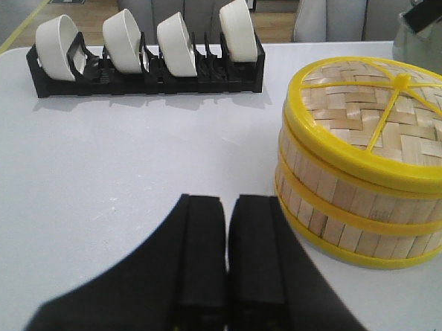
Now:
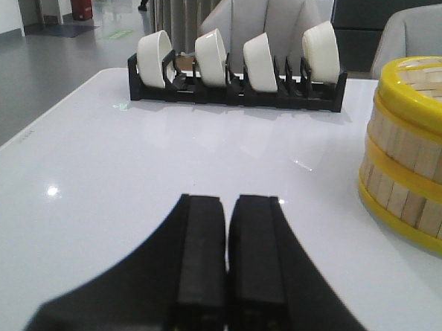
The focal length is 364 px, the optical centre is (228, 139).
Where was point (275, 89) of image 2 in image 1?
[195, 74]
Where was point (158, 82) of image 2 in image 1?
[67, 76]
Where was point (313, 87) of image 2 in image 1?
[234, 64]
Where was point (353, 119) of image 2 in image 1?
[273, 100]
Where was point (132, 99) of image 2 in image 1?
[39, 96]
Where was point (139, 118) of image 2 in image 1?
[50, 123]
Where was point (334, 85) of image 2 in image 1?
[254, 64]
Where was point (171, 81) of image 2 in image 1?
[82, 72]
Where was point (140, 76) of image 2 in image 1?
[44, 70]
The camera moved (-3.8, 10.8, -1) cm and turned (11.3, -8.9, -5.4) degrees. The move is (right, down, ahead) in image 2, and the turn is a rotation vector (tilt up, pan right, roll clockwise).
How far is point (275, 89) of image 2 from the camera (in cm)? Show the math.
In image 1: (195, 74)
Lens distortion: small
With the camera's turn undone = (195, 74) rotated by (-11.3, 8.9, 5.4) degrees = (255, 146)
Disparity in y = 146 − 89 = 57 px
Pixels from centre = 146 − 139 = 7 px
Depth = (focal length × move down − pixels from centre × move ahead) ÷ disparity = (364 × 10.8 − 7 × (-1)) ÷ 57 = (3931.2 − (-7)) ÷ 57 = 3938.2 ÷ 57 = 69.1 cm
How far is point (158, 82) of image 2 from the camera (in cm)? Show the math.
In image 1: (67, 76)
Lens distortion: small
With the camera's turn undone = (67, 76) rotated by (-11.3, 8.9, 5.4) degrees = (136, 139)
Disparity in y = 139 − 82 = 57 px
Pixels from centre = 139 − 139 = 0 px
Depth = (focal length × move down − pixels from centre × move ahead) ÷ disparity = (364 × 10.8 − 0 × (-1)) ÷ 57 = (3931.2 − 0) ÷ 57 = 3931.2 ÷ 57 = 69.0 cm
